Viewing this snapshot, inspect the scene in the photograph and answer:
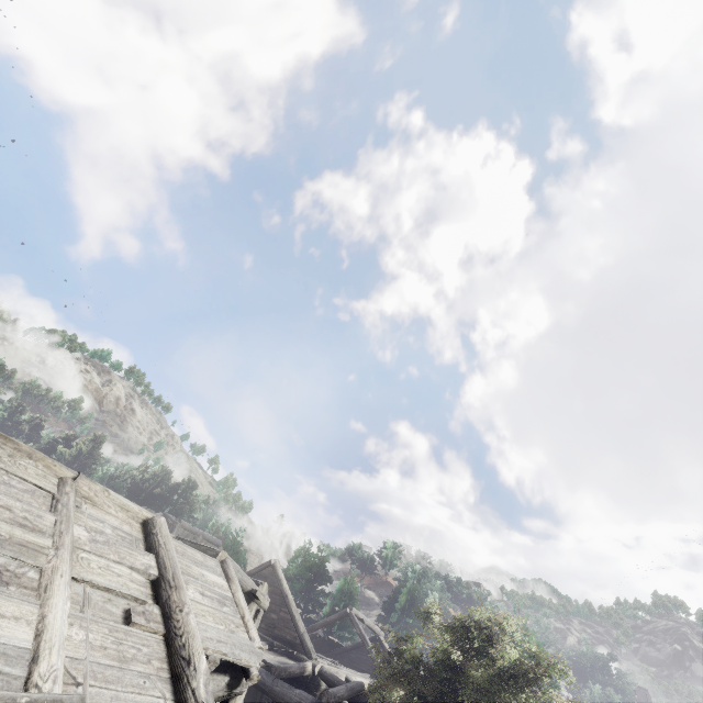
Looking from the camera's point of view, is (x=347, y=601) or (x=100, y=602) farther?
(x=347, y=601)

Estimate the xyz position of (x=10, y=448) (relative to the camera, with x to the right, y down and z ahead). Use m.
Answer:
(-6.12, 1.74, 6.30)

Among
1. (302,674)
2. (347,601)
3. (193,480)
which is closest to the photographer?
(302,674)

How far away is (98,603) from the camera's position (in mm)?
5242

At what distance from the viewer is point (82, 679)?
4.14 metres

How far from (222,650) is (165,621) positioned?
1.39 m

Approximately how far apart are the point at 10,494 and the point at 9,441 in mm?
1225

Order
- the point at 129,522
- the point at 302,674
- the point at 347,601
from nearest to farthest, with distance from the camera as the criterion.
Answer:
the point at 129,522 → the point at 302,674 → the point at 347,601

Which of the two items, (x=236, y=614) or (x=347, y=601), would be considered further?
(x=347, y=601)

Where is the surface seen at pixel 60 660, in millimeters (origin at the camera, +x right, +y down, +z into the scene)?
(-3316, 3529, 4012)

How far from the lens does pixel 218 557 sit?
31.0 feet

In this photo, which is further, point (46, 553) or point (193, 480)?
point (193, 480)

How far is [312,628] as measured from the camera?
24.8 meters

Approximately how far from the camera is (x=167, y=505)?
73812 mm

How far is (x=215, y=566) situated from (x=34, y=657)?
17.9 ft

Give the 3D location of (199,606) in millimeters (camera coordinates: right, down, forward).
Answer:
(-3065, 5146, 7082)

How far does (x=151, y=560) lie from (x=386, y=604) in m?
44.6

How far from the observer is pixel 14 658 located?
377cm

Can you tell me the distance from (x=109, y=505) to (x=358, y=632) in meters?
23.0

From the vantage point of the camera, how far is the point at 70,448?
57.9 meters

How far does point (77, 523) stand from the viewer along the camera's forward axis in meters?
6.25

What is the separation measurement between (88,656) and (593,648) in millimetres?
94748

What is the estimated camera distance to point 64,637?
430cm
